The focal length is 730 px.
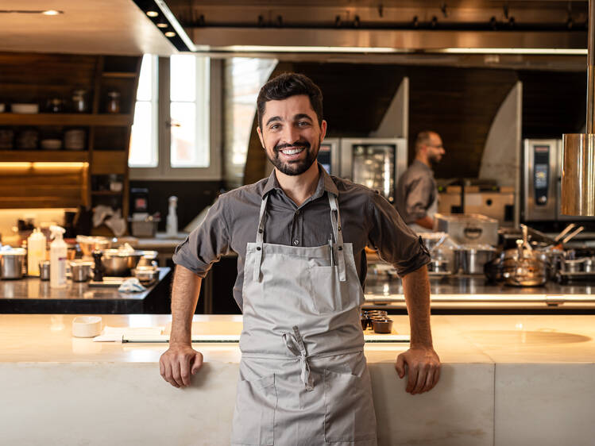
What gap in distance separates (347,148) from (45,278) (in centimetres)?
387

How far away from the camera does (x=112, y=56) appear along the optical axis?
7.26m

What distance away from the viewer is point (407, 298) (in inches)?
88.3

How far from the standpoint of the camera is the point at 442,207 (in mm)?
7937

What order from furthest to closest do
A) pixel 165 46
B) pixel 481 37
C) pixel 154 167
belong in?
1. pixel 154 167
2. pixel 165 46
3. pixel 481 37

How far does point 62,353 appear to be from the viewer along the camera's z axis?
2.35 m

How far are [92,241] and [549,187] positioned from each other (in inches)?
204

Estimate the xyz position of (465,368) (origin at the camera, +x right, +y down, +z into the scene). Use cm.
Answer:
(52, 45, 226)

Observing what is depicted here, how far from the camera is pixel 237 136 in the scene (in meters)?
8.54

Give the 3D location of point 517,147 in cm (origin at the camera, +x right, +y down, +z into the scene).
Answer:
(242, -83, 804)

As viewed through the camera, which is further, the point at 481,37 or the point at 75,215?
the point at 75,215

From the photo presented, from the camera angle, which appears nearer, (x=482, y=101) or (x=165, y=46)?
(x=165, y=46)

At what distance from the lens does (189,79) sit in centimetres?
894

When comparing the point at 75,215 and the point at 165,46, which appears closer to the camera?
the point at 165,46

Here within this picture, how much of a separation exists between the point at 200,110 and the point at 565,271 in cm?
574

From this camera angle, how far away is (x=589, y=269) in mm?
4214

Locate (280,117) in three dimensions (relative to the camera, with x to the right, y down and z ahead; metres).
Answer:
(-0.05, -0.30, 2.06)

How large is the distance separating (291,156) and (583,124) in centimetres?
765

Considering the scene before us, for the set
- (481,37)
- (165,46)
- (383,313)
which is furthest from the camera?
(165,46)

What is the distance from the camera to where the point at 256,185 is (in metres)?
2.21

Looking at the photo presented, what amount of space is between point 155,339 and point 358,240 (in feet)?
2.79

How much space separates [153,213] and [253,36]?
16.6 feet

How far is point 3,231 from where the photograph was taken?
7193 millimetres
